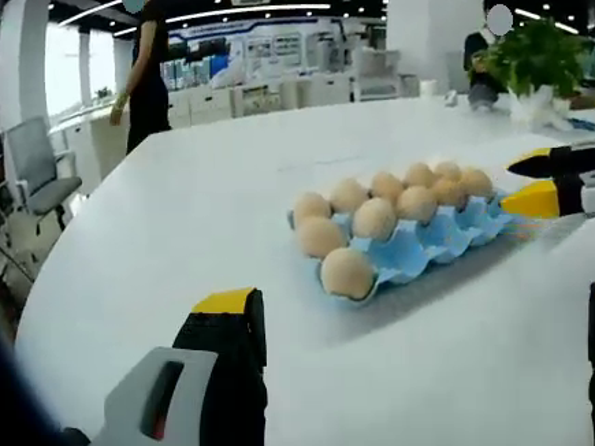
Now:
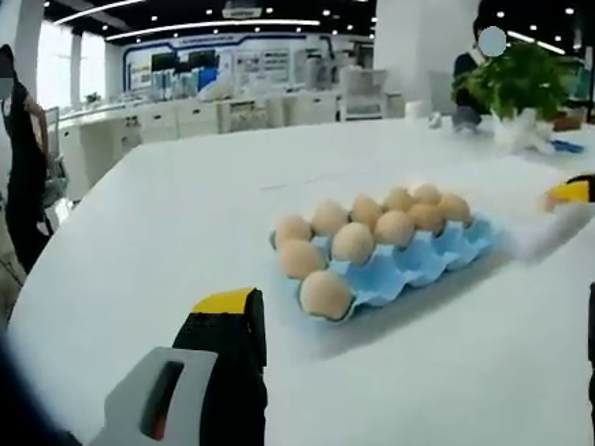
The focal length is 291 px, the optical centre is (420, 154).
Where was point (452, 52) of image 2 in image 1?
[462, 32]
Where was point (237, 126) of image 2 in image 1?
[250, 111]
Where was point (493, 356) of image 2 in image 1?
[519, 334]
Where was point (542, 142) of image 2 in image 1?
[559, 120]
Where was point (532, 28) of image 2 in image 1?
[545, 7]
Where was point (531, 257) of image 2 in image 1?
[552, 235]
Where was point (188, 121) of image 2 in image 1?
[200, 108]
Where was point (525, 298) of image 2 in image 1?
[550, 275]
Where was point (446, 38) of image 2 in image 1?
[457, 18]
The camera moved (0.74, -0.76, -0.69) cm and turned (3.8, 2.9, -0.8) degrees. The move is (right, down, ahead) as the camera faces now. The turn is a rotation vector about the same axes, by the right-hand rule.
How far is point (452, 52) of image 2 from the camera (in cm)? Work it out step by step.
Match in image 1: (462, 32)
Lens distortion: too large to triangulate
Depth by eye ~ 374.0 cm
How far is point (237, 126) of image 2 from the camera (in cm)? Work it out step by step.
Match in image 1: (250, 111)
Lens distortion: too large to triangulate
Depth by eye ~ 469.9 cm
